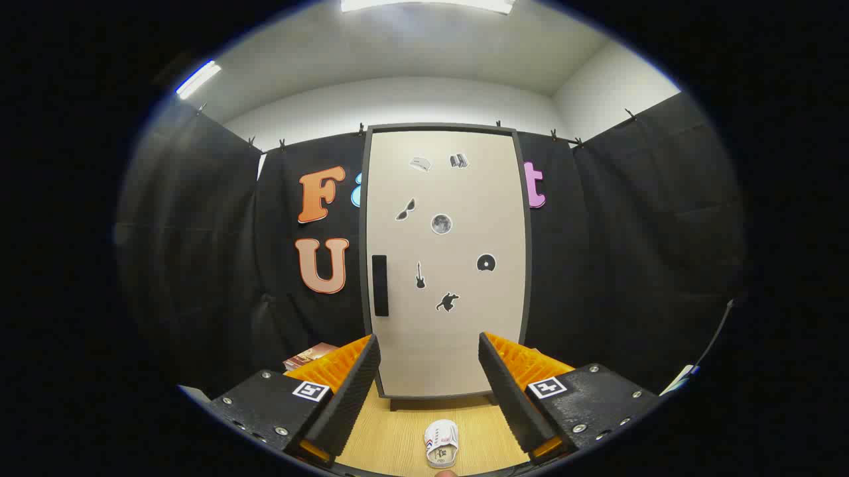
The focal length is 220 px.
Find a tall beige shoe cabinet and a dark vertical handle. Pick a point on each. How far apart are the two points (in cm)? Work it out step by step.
Tall beige shoe cabinet: pixel (443, 265), depth ≈ 43.2 cm
Dark vertical handle: pixel (379, 285), depth ≈ 41.6 cm
Offset in the image plane ≈ 13.4 cm
Depth offset = 43.2 - 41.6 = 1.6 cm
Total distance = √(offset in the image plane² + depth offset²) = √(13.4² + 1.6²) = 13.5 cm
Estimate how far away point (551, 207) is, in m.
1.004
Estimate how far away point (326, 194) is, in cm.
96.9
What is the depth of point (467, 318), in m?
0.433
